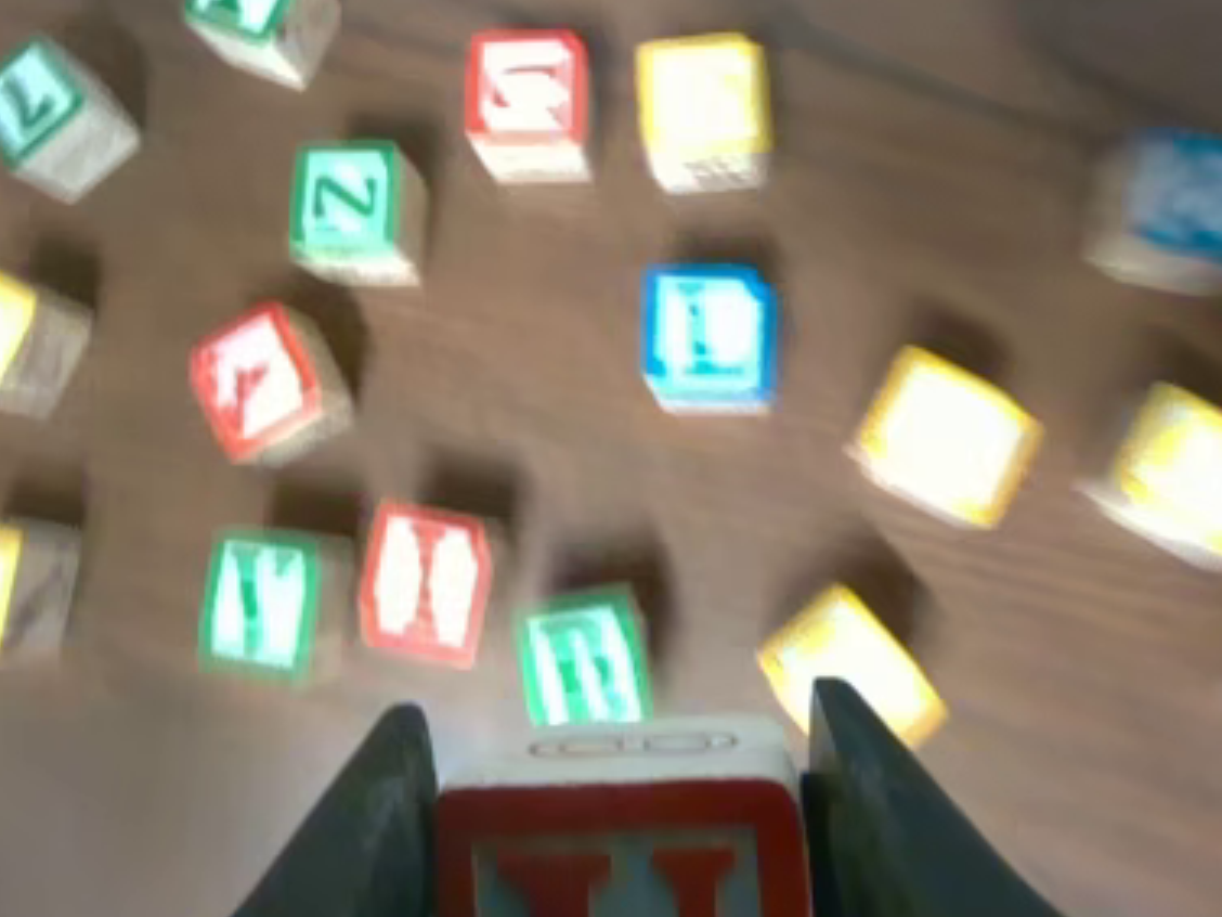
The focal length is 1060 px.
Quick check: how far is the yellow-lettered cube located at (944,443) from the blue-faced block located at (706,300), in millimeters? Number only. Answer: 69
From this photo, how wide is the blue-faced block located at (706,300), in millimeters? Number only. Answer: 33
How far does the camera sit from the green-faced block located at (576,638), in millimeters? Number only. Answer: 265
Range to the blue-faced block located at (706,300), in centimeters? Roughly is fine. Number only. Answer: 27
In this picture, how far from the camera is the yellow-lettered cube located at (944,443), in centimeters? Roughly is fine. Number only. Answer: 26
